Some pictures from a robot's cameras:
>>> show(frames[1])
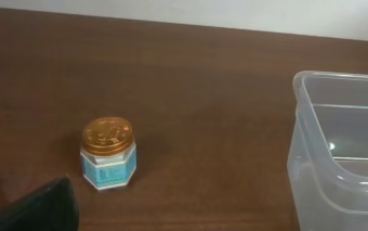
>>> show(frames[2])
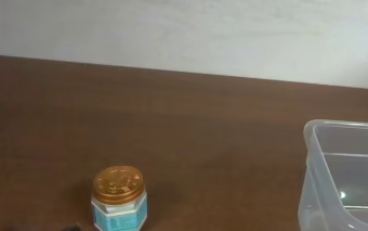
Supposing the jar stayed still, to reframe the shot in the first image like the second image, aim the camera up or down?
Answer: Up.
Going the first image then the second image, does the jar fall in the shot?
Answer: Yes.
